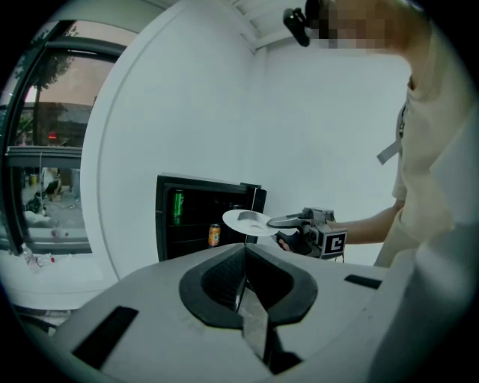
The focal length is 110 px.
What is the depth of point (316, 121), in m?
0.618
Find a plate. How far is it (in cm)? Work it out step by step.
Location: (247, 220)
Edges: (222, 217), (280, 229)
Apparent size = √((280 − 222)² + (229 − 217)²) = 59 px
True size ≈ 15.1 cm
Distance from the camera = focal length × true size ÷ apparent size = 110 × 15.1 ÷ 59 = 28.2 cm
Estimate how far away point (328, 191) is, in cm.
59.1
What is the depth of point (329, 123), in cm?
57.1
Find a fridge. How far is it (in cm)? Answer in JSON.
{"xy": [161, 217], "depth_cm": 29.1}
